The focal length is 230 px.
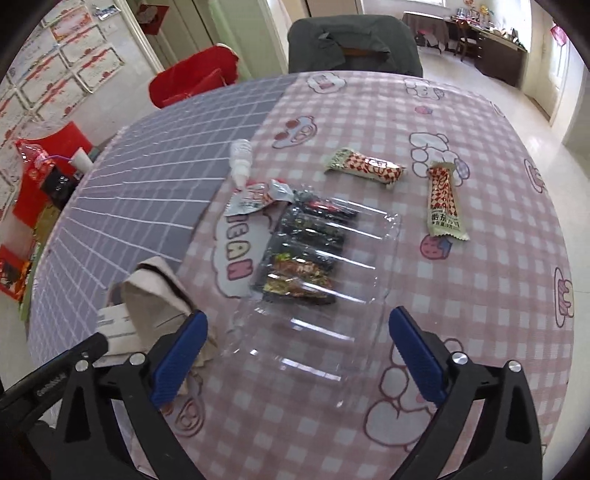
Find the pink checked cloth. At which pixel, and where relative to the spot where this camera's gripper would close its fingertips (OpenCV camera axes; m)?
(479, 295), offset (0.128, -0.002, -0.010)

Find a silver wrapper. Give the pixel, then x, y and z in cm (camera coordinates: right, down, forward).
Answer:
(254, 197), at (-3.9, -4.6, 20.4)

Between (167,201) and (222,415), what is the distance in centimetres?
23.8

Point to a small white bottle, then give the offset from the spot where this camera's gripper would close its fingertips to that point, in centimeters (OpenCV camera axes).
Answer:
(242, 158), offset (-5.6, -12.6, 8.2)

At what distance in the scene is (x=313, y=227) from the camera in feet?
0.531

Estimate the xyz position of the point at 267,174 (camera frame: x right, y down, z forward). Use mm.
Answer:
(-29, -73, 217)

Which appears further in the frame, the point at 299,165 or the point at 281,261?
the point at 299,165

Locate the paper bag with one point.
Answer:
[147, 295]

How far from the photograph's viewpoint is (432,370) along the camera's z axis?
2.52 inches

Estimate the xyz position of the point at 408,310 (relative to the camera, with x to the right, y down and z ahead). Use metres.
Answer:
(0.072, 0.041, 0.131)

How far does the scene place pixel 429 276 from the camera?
137 mm

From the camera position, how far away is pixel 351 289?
0.147m

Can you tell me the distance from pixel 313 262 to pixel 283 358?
0.067m

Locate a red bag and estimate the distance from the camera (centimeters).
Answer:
(212, 82), 64.0 centimeters

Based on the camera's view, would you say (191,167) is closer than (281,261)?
No

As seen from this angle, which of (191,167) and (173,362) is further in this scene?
(191,167)

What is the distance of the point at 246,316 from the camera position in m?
0.155

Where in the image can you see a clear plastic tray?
(305, 325)

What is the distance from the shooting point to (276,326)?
147 millimetres

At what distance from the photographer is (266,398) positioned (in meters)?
0.125

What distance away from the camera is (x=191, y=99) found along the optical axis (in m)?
0.422

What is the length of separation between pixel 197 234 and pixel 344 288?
0.145m

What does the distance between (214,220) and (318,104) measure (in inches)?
8.24
